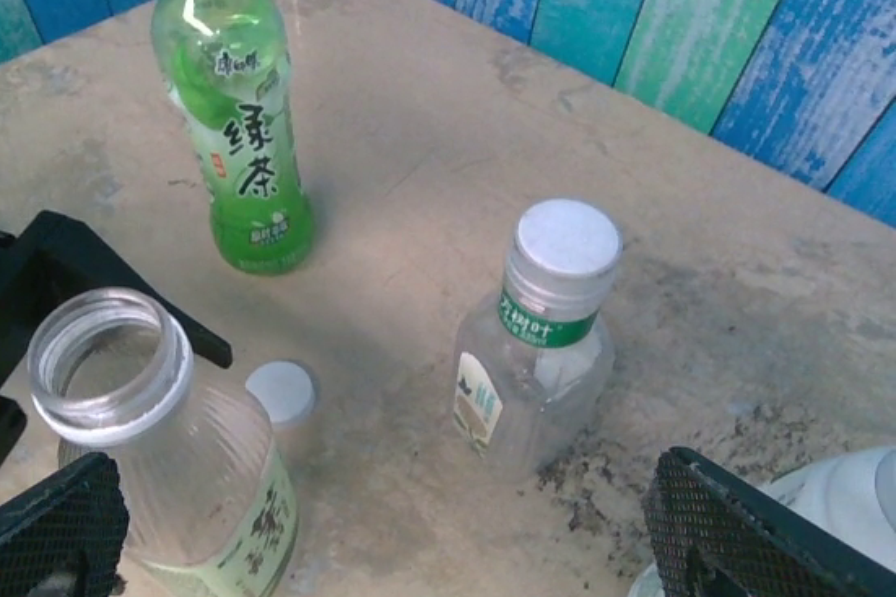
Question: Suppose a straight sweep across the picture passes the white ribbed bottle cap located at x=561, y=265 and then the green bottle located at x=218, y=30. Does it end on the right or left side?
A. right
B. left
Answer: B

Question: With the camera turned upside down around its lens axis, which side of the green bottle located at x=218, y=30 would the white ribbed bottle cap located at x=561, y=265 be on, left or right?
A. left
B. right
Answer: A

Question: Treating the picture as a map oriented with south at the top, which is further south: the green bottle located at x=218, y=30 or the white ribbed bottle cap located at x=561, y=265?
A. the green bottle
B. the white ribbed bottle cap
Answer: A

